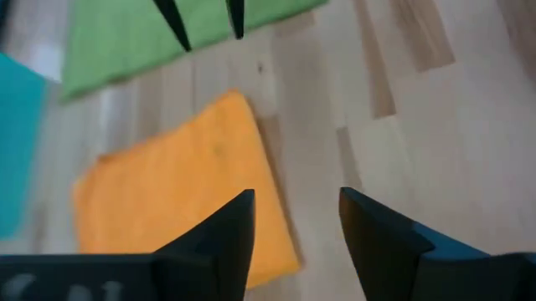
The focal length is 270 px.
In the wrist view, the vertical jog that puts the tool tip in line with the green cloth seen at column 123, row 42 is 2.8 inches up.
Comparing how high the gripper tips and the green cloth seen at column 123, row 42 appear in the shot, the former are lower.
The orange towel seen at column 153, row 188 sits 7.4 inches from the gripper's fingertips.
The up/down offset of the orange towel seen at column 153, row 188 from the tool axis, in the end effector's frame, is 2.5 inches down.
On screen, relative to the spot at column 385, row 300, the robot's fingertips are higher.
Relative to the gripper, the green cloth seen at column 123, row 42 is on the left.
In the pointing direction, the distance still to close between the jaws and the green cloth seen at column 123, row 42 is 10.6 inches.
